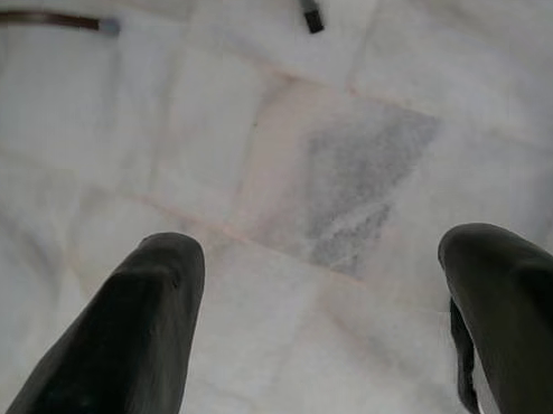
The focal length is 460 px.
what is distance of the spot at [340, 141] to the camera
The z-distance from the camera to the spot at [340, 141] is 64.7 centimeters.

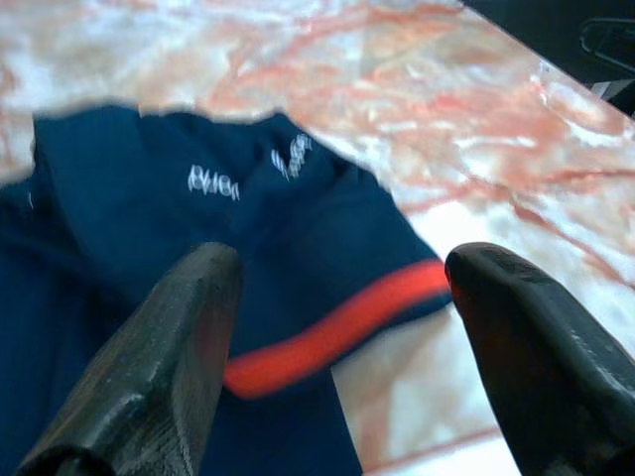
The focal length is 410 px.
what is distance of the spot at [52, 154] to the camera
The z-distance from the camera to the spot at [52, 154] is 18.8 centimeters.

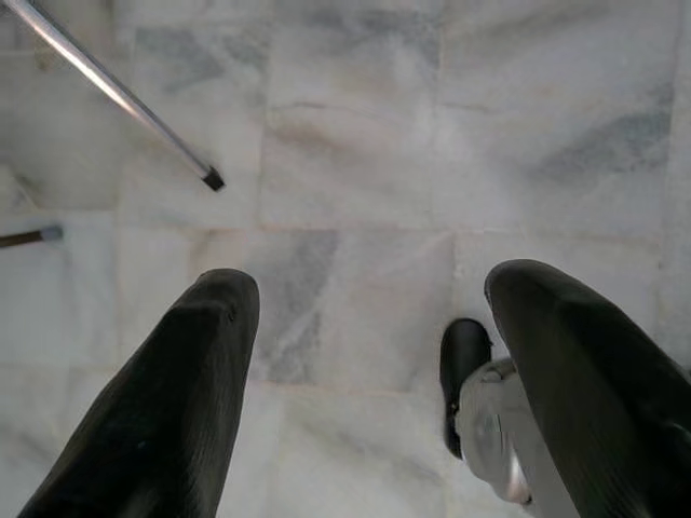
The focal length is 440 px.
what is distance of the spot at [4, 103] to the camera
The z-distance from the camera to the spot at [4, 103] is 88.1 centimeters.

